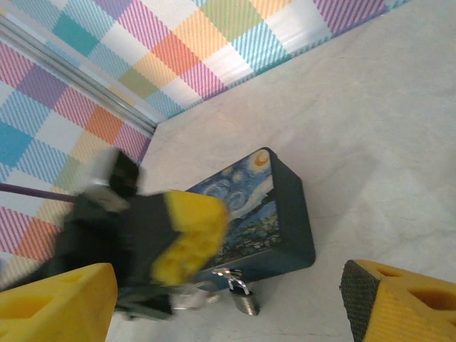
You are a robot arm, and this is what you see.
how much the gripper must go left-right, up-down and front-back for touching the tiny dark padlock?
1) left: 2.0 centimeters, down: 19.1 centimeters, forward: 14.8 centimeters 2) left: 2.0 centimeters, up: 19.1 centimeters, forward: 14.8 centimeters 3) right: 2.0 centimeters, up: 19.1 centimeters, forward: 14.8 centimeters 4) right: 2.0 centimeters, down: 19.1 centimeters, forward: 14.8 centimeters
4
